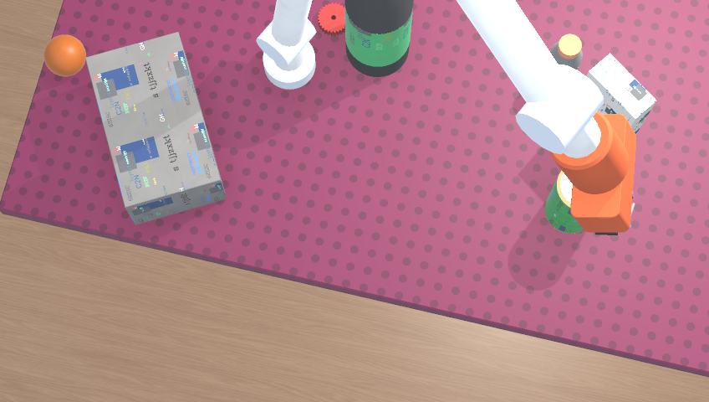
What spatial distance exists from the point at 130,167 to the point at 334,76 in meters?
0.318

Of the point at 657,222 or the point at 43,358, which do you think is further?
the point at 43,358

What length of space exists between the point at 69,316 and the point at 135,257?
173 mm

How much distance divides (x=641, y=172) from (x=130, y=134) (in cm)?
68.6

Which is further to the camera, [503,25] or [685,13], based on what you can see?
[685,13]

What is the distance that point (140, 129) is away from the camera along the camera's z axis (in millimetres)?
1831

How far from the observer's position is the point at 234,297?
2785mm

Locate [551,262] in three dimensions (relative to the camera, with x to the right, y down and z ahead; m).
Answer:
(0.262, 0.082, 1.876)

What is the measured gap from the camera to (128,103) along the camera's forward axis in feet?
6.040

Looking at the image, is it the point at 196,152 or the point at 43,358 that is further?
the point at 43,358

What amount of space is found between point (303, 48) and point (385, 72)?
0.140 metres

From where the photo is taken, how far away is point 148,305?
2.781 m

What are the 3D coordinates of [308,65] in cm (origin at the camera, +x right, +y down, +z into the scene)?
(-6.2, -18.3, 191.4)

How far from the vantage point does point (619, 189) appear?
4.485ft

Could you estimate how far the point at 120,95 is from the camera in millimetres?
1844

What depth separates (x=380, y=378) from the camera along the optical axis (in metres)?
2.742

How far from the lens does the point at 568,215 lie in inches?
71.14
